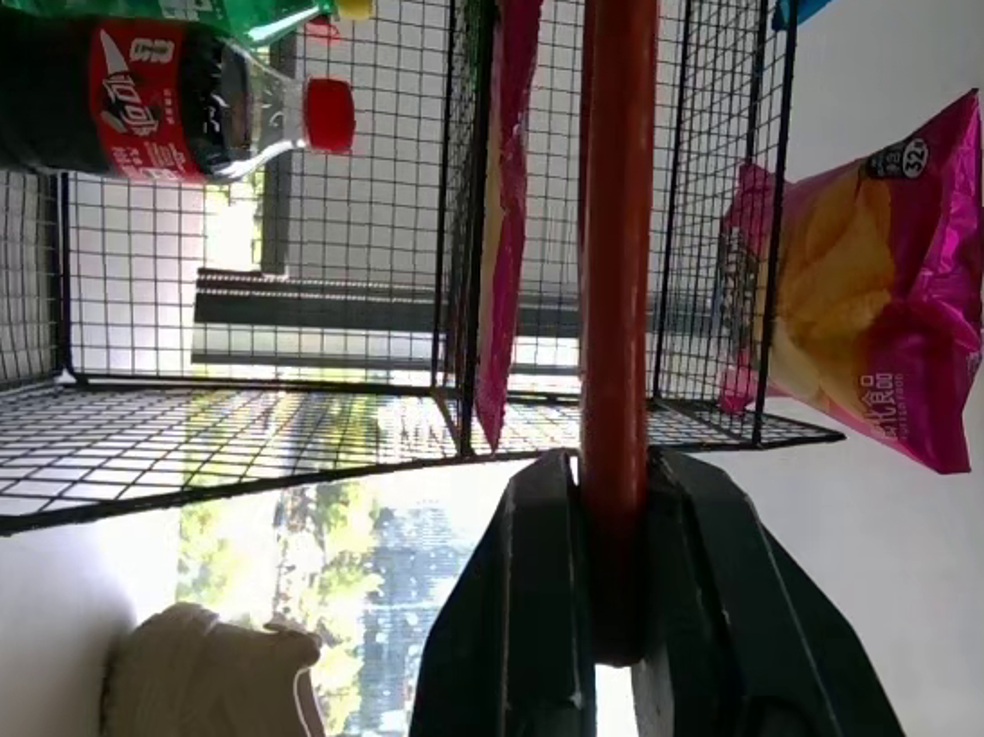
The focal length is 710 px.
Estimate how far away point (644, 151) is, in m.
0.077
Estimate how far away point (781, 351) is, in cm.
30.9
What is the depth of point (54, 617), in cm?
36.2
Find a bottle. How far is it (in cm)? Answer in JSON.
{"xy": [125, 97], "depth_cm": 24.5}
